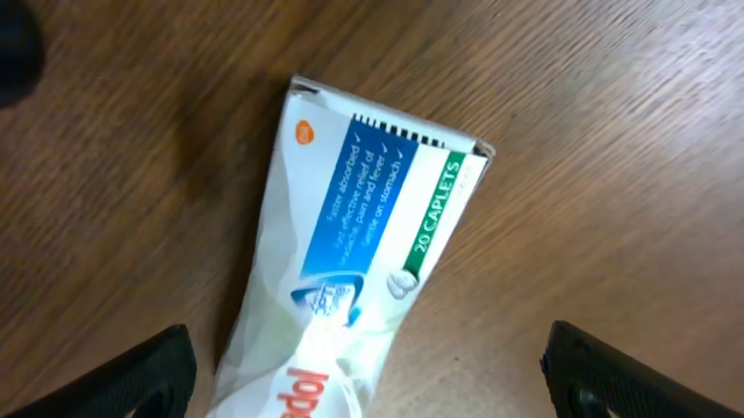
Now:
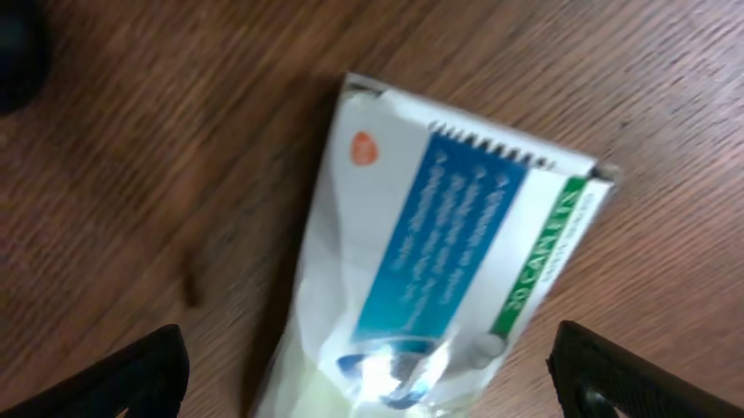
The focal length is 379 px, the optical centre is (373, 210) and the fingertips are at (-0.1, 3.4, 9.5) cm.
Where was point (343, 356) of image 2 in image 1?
[295, 290]
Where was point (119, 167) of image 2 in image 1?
[105, 151]
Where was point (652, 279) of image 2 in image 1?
[546, 238]
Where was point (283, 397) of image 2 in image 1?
[249, 328]
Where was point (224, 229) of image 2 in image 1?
[197, 204]
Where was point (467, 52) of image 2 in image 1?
[390, 59]
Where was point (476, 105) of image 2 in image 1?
[397, 99]
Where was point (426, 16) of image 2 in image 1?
[357, 30]
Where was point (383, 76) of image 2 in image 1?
[324, 76]
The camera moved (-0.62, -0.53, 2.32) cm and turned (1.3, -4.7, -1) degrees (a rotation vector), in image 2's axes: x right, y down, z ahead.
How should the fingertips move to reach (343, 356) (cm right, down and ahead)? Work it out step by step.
Match in image 1: (295, 290)
Lens distortion: small
Without the rotation = (295, 290) rotated by (-1.3, 4.7, 1) degrees = (325, 297)
Disparity in y = 297 - 356 = -59 px
Pixels from centre = 297 - 210 = 87 px
Depth = (focal length * move down - pixels from centre * move ahead) / disparity = (379 * (-0.53) - 87 * 2.32) / (-59) = (-200.87 - 201.84) / (-59) = -402.71 / (-59) = 6.8 cm
Right of the camera = (x - centre x) * depth / focal length = (343 - 373) * 6.8 / 379 = -0.5 cm
Down from the camera = (y - centre y) * depth / focal length = (356 - 210) * 6.8 / 379 = 2.6 cm
Offset = (right, down, depth) - fingertips = (-0.5, 2.6, 6.8) - (-0.1, 3.4, 9.5) = (-0.4, -0.8, -2.7) cm
Would the fingertips close on that exact spot? no
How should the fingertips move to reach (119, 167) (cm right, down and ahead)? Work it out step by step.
Match in image 1: (105, 151)
Lens distortion: small
Without the rotation = (105, 151) rotated by (-1.3, 4.7, 1) degrees = (151, 158)
Disparity in x = 151 - 119 = 32 px
Pixels from centre = 151 - 373 = -222 px
Depth = (focal length * move right - pixels from centre * move ahead) / disparity = (379 * (-0.62) - (-222) * 2.32) / 32 = (-234.98 - (-515.04)) / 32 = 280.06 / 32 = 8.8 cm
Right of the camera = (x - centre x) * depth / focal length = (119 - 373) * 8.8 / 379 = -5.9 cm
Down from the camera = (y - centre y) * depth / focal length = (167 - 210) * 8.8 / 379 = -1.0 cm
Offset = (right, down, depth) - fingertips = (-5.9, -1.0, 8.8) - (-0.1, 3.4, 9.5) = (-5.8, -4.4, -0.7) cm
Would the fingertips close on that exact spot? no
